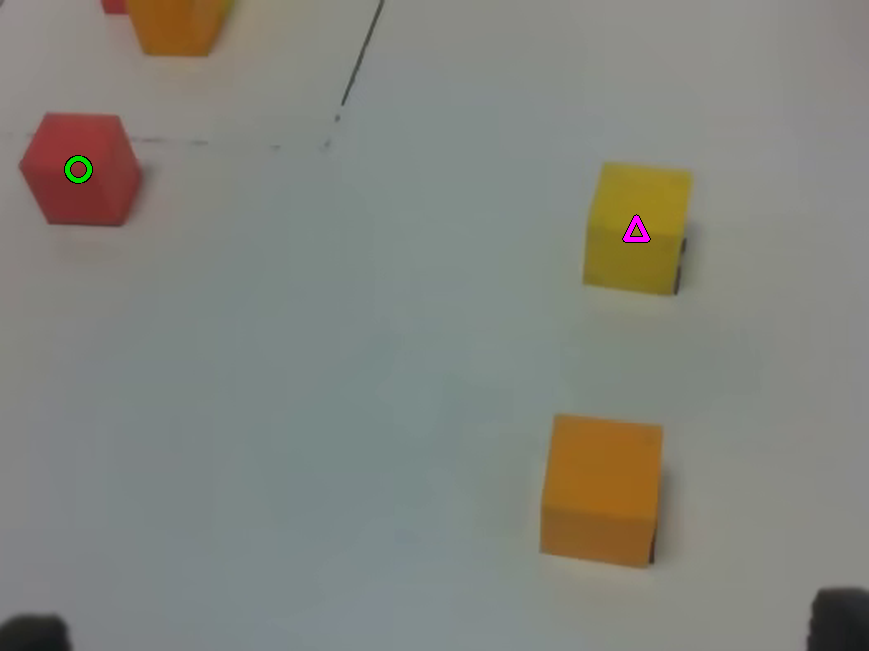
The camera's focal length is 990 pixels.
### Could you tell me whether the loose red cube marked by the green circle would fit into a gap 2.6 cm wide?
no

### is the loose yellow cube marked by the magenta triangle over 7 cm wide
no

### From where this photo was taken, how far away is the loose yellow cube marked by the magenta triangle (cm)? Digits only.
41.9

